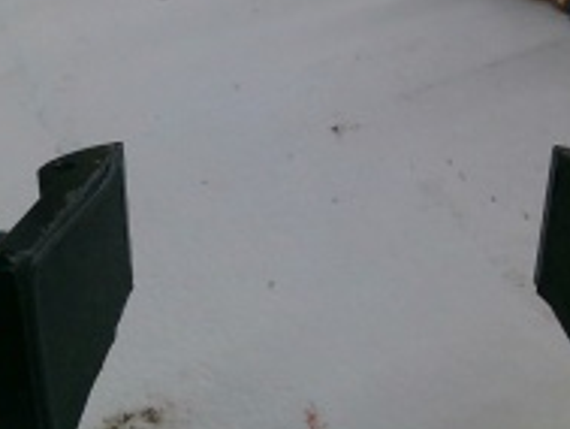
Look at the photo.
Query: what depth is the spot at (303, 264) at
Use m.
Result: 0.249 metres
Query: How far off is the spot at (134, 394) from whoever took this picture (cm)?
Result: 21.3 centimetres
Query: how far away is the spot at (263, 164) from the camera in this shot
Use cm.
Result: 28.7 centimetres
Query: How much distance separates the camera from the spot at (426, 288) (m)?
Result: 0.242 metres
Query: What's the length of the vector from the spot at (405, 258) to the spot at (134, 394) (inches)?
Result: 4.3 inches
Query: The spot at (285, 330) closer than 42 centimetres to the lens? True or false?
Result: True
